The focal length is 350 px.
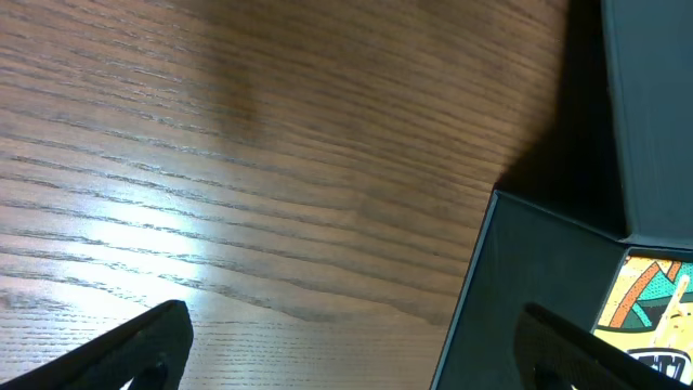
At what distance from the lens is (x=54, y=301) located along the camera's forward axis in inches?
6.35

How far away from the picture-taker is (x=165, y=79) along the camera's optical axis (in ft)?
0.483

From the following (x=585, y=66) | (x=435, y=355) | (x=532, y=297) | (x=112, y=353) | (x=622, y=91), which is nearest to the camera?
(x=112, y=353)

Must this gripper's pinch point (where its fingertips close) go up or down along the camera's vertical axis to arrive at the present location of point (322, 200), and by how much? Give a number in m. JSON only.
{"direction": "up", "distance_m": 0.031}

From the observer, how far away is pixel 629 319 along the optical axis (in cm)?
15.8

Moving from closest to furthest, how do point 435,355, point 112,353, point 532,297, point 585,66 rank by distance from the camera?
point 112,353 < point 532,297 < point 585,66 < point 435,355

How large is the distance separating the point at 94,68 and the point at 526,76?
0.210 m

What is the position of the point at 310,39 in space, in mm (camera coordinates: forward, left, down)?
(159, 18, -71)

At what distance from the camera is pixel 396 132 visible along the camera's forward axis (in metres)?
0.184

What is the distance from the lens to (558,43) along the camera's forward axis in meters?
0.196

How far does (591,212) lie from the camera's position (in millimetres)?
173

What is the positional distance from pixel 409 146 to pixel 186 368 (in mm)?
172

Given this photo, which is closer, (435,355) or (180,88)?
(180,88)

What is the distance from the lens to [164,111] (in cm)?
15.1

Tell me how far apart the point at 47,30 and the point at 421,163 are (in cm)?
17.2

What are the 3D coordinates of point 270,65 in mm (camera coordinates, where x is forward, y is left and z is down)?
(157, 36, -58)

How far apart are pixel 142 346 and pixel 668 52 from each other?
9.29 inches

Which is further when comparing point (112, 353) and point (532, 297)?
point (532, 297)

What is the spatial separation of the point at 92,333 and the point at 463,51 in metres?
0.234

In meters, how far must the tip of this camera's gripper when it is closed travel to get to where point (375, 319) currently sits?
0.130

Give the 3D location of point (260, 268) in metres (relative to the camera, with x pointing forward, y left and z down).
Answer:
(0.186, 0.047, 0.038)

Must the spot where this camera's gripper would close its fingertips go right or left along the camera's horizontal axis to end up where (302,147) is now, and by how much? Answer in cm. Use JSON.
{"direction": "left", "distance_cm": 2.2}

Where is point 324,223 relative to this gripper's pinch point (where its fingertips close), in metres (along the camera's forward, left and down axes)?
(0.093, 0.012, -0.019)

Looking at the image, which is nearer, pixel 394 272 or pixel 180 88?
pixel 180 88

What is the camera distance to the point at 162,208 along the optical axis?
0.163 m

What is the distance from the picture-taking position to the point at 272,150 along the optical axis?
16.9 centimetres
